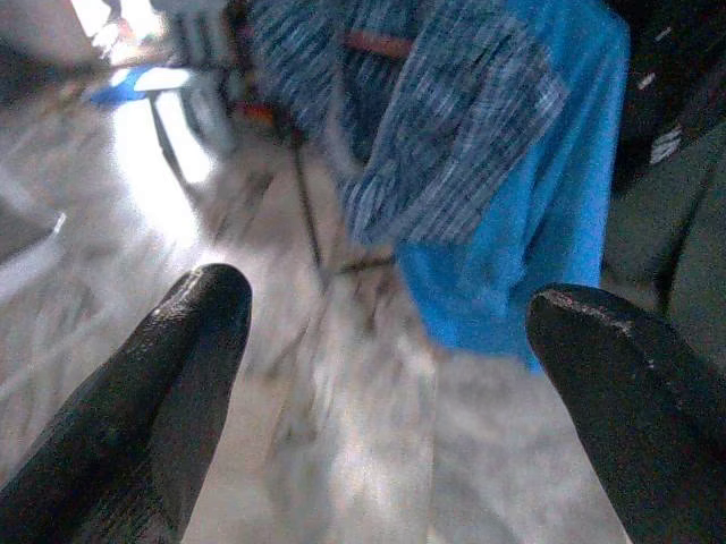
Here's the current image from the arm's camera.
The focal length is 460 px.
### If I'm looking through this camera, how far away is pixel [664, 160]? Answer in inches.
25

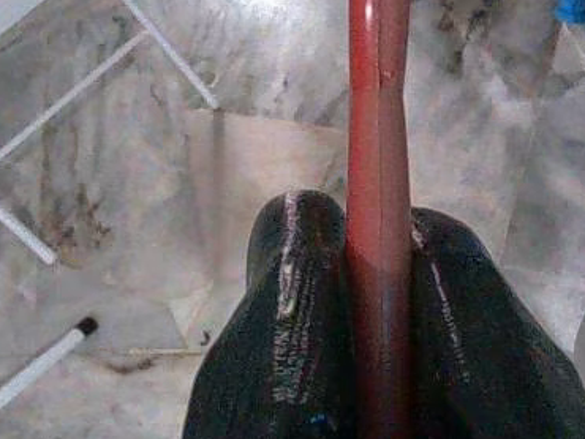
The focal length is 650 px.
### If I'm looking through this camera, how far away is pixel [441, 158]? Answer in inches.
39

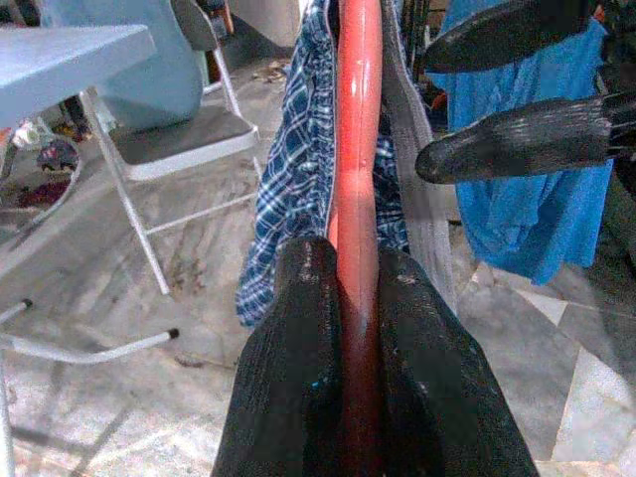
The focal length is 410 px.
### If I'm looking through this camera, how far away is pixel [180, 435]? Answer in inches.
33

